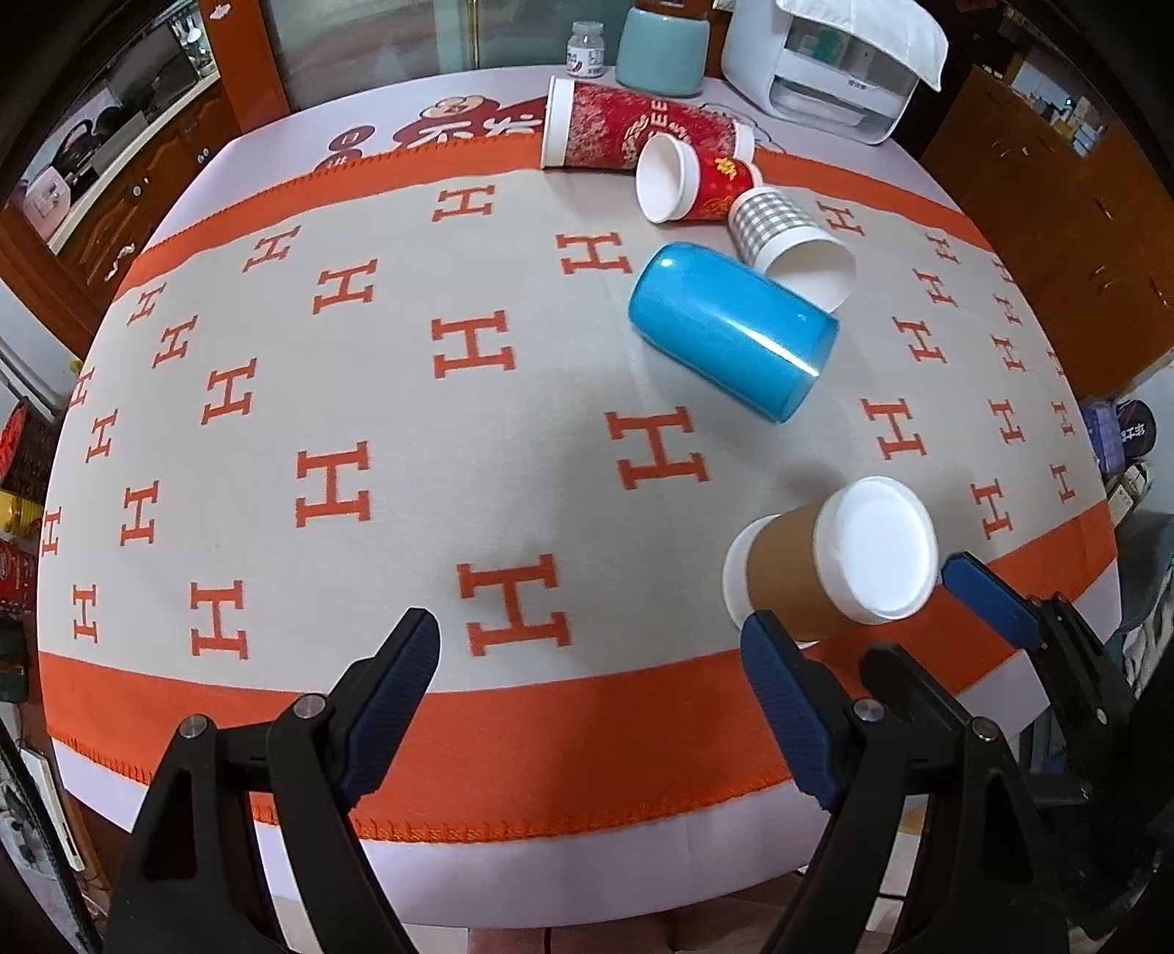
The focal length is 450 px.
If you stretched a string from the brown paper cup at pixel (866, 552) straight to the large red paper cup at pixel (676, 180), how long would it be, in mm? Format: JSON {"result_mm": 278}
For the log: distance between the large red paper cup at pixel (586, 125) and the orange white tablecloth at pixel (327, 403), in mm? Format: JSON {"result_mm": 276}
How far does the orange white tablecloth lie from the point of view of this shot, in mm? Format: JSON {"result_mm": 234}
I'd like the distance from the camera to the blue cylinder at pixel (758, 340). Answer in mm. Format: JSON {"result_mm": 203}
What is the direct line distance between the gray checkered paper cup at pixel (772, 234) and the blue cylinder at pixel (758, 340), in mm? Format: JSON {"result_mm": 96}
